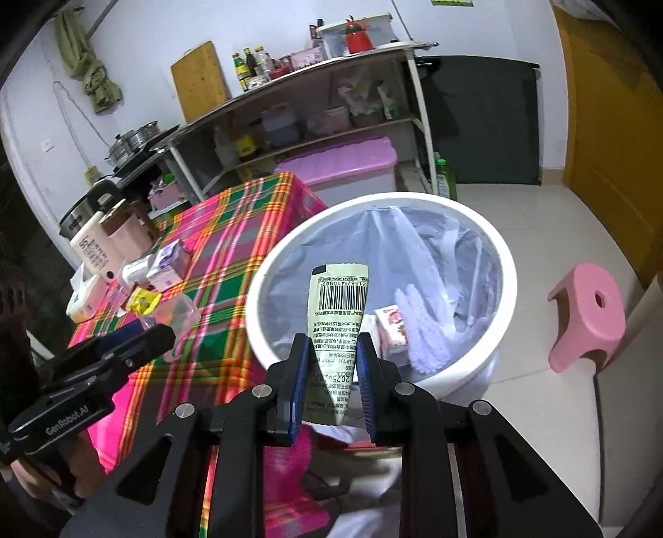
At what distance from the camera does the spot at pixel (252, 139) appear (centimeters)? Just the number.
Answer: 110.3
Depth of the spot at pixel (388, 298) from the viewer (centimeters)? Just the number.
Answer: 33.5
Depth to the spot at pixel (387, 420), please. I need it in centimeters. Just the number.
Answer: 6.8
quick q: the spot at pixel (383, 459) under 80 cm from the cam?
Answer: yep
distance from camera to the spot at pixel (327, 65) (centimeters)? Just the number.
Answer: 62.9
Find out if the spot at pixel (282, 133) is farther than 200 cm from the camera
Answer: nope
